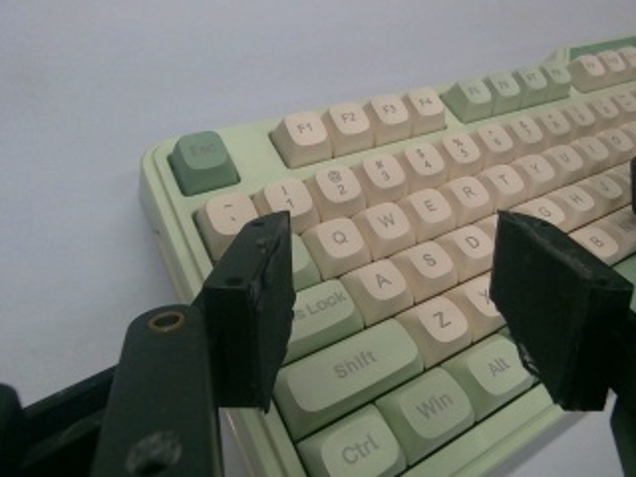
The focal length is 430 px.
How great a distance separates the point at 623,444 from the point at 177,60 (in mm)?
253

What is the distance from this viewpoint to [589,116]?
195 mm

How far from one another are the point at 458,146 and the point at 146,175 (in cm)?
11.6

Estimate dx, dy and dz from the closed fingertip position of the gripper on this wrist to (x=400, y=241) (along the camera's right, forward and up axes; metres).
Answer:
(0.010, 0.032, 0.001)

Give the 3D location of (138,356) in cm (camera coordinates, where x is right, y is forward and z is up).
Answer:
(-2.5, 6.3, -1.7)

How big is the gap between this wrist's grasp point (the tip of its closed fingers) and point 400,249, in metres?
0.03

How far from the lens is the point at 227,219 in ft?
0.44

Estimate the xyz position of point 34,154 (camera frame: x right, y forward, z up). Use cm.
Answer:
(-11.8, 18.9, 3.5)

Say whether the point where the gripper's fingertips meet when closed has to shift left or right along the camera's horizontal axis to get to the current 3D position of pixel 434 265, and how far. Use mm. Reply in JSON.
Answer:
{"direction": "right", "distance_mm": 19}

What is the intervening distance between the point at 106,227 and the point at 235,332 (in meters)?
0.12

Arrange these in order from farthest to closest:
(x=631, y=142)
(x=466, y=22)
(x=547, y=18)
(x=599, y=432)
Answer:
(x=547, y=18)
(x=466, y=22)
(x=631, y=142)
(x=599, y=432)

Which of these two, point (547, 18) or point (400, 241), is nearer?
point (400, 241)

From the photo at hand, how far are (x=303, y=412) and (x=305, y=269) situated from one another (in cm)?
4.1

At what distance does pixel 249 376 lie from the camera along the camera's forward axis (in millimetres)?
74

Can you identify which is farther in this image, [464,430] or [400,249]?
[400,249]

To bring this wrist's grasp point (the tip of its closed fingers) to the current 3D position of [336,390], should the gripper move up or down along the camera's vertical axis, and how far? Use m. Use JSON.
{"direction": "down", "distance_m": 0.037}

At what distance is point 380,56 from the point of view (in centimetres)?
27.1

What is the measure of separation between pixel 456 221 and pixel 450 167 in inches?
0.96

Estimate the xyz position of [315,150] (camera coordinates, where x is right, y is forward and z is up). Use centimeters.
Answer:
(-0.1, 15.8, 3.2)

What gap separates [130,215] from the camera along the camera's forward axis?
0.18 m

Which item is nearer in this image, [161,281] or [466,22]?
[161,281]

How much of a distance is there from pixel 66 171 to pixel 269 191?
9.9 centimetres

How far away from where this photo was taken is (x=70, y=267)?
0.16 metres

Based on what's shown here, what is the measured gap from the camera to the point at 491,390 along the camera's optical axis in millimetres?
114

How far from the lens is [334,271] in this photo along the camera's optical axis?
0.13 m

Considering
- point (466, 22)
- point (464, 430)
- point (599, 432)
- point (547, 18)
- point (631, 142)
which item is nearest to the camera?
point (464, 430)

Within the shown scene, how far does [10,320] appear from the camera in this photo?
14.5cm
